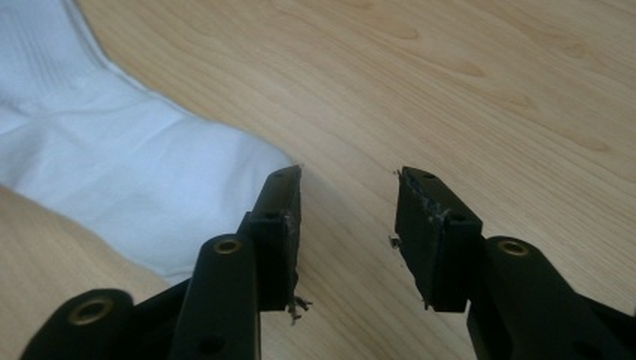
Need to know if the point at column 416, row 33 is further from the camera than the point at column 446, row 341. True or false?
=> True.
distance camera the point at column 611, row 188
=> Roughly 7.2 inches.
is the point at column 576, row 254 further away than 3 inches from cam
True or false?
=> True.
